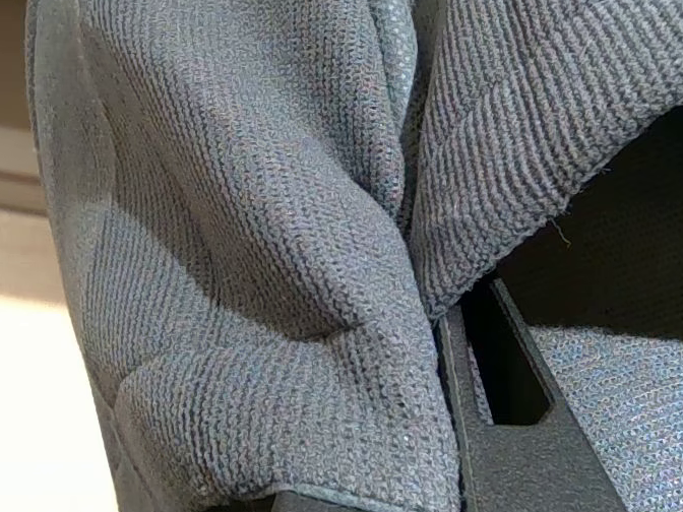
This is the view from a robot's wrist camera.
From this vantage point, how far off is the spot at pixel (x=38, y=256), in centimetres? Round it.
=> 81 cm
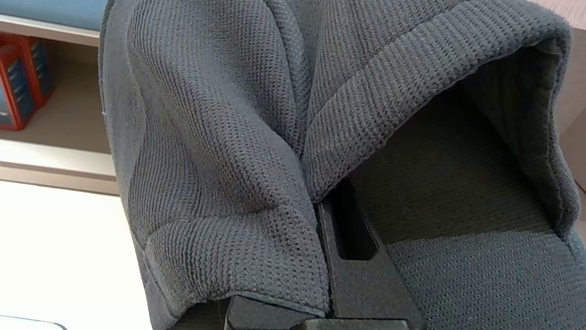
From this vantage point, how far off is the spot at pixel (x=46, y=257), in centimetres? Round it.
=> 71 cm
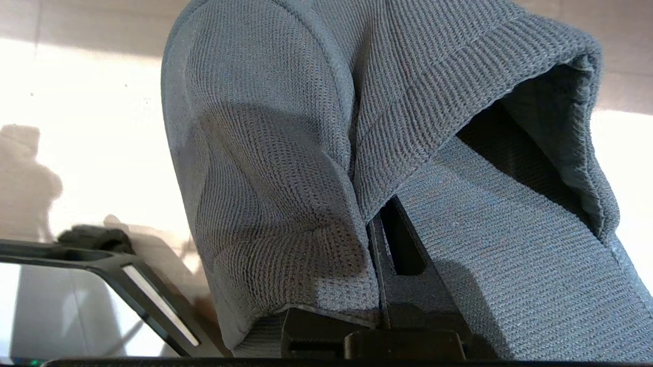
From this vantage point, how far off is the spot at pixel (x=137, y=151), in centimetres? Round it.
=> 54 cm
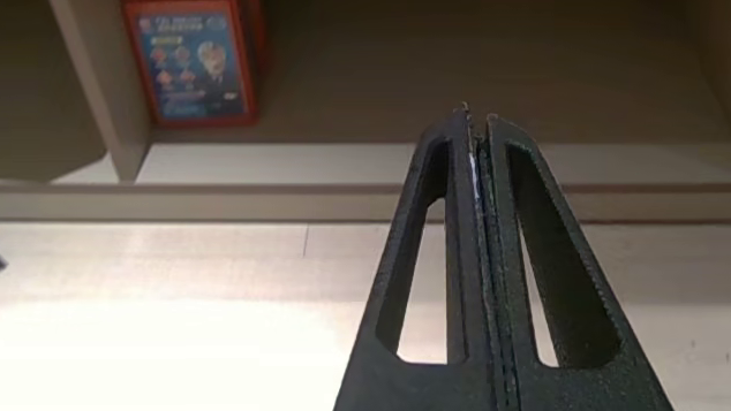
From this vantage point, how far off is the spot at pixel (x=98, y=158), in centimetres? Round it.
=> 98 cm
